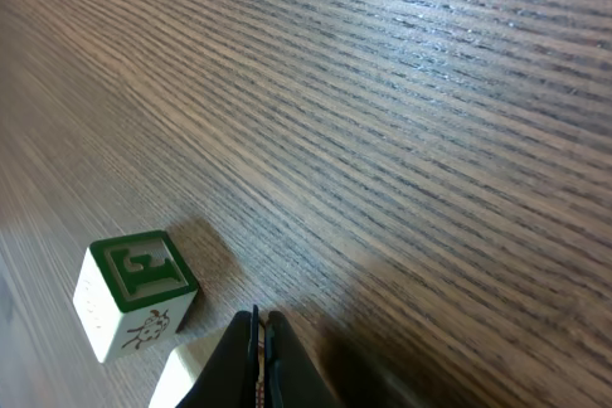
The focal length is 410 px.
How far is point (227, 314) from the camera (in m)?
0.133
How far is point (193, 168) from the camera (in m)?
0.139
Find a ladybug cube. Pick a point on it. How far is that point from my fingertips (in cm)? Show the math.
Where the fingertips would meet: at (259, 330), depth: about 9.5 cm
Ladybug cube: at (136, 283), depth: about 13.1 cm
Forward = object depth - fingertip depth = 13.1 - 9.5 = 3.6 cm
Right of the fingertips: about -4.0 cm
Down from the fingertips: about -0.2 cm
Distance = sqrt(forward^2 + right^2 + down^2) = sqrt(3.6^2 + (-4.0)^2 + (-0.2)^2) = 5.4 cm
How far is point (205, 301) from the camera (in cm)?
14.1
